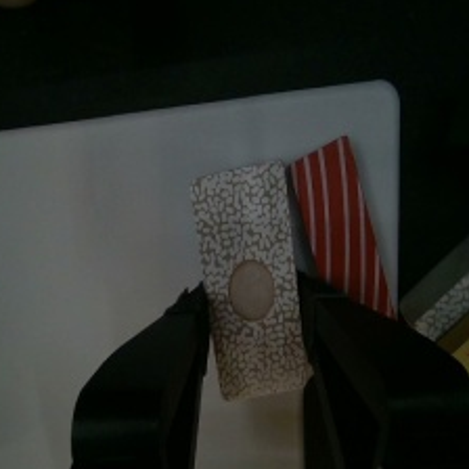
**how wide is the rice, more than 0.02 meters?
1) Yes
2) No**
1

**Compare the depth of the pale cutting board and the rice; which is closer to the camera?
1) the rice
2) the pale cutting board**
1

